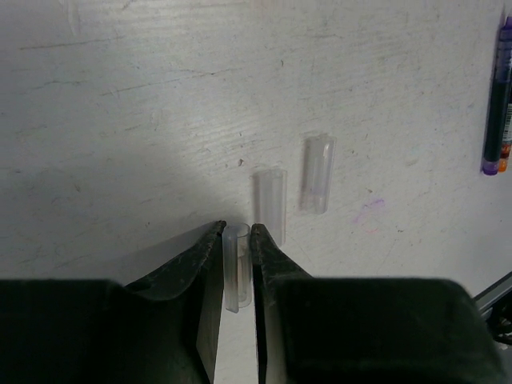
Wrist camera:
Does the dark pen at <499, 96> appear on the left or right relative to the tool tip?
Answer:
right
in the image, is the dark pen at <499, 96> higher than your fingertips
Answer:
yes
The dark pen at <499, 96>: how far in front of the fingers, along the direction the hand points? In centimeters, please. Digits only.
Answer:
10.6
